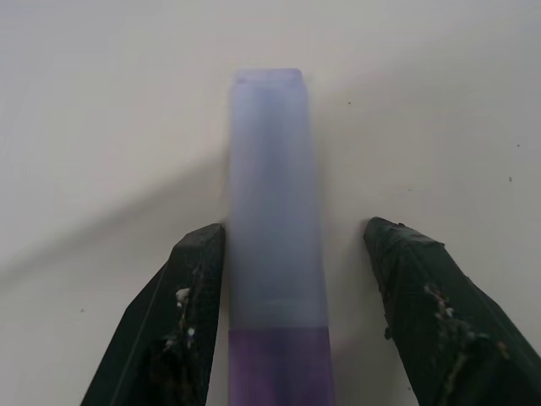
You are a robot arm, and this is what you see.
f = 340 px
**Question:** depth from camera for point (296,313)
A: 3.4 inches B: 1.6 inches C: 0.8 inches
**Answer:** A

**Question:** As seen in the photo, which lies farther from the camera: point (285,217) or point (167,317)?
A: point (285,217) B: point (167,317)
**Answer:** A

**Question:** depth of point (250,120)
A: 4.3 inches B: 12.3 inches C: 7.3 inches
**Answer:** A

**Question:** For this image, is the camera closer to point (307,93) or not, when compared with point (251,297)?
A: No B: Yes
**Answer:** A

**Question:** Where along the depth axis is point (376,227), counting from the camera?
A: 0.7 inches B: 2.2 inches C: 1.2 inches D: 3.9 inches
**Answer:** D

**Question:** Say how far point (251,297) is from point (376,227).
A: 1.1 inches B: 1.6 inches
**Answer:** B

